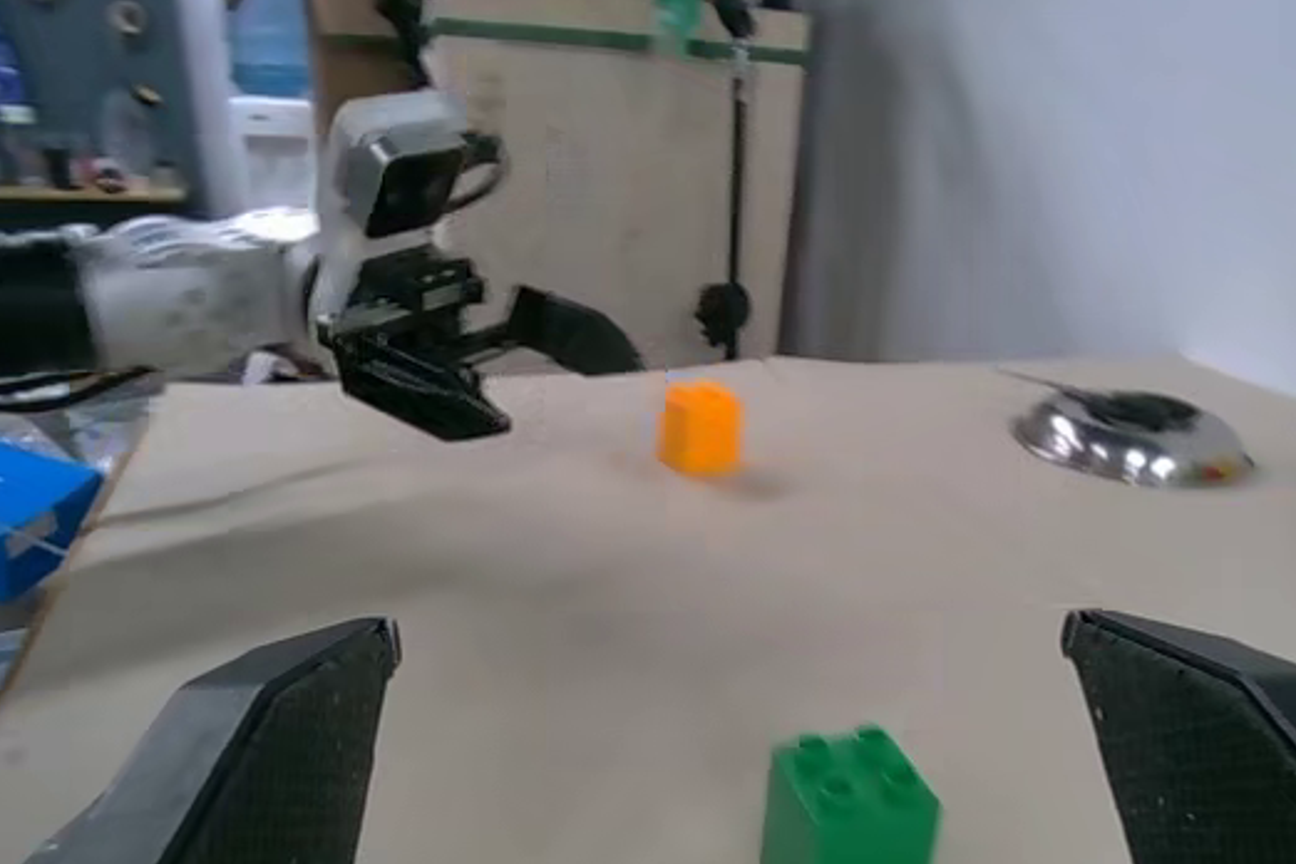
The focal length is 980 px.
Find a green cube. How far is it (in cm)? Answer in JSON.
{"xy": [850, 813], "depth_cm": 22.3}
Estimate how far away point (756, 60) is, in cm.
112.1
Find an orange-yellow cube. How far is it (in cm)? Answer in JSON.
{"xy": [701, 420], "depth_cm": 50.7}
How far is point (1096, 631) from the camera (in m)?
0.098
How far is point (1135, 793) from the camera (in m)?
0.091
